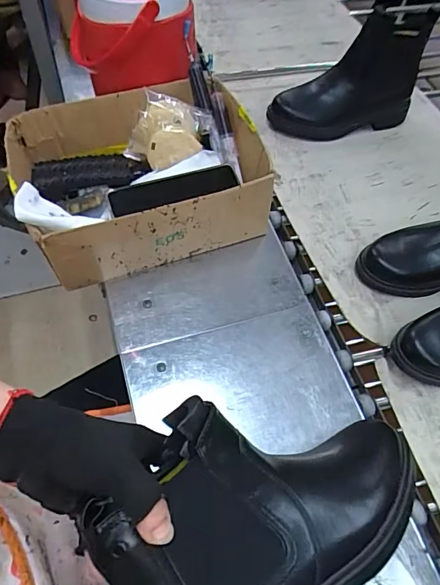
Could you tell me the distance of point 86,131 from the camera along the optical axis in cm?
56.7

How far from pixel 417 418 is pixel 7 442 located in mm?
418

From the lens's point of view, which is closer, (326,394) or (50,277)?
(326,394)

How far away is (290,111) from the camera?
2.323 ft

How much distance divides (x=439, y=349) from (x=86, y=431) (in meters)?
0.40

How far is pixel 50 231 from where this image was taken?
0.44 meters

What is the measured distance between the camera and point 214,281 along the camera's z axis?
54.6 centimetres

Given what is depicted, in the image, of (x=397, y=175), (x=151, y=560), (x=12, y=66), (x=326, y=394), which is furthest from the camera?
(x=12, y=66)

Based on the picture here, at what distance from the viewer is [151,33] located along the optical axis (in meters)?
0.51

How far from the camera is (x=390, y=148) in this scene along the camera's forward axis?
71.8cm

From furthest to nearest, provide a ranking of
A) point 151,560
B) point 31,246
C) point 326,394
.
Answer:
point 31,246 → point 326,394 → point 151,560

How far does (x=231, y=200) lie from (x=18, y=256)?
111.0 cm

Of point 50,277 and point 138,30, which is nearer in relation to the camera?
point 138,30

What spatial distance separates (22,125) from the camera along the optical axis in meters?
0.53

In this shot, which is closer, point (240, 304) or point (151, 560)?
point (151, 560)

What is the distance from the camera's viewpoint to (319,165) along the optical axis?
2.260 ft

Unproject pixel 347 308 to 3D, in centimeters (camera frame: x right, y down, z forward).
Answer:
(16.4, 2.1, 56.3)

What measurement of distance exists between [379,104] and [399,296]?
33.9cm

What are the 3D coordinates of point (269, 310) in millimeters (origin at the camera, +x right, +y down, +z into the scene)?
(59, 22, 524)

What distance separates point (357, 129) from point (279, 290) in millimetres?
360

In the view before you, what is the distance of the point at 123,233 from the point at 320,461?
296 mm

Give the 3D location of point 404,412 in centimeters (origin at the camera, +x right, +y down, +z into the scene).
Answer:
(20.8, 13.6, 49.0)

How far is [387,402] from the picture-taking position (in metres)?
0.50
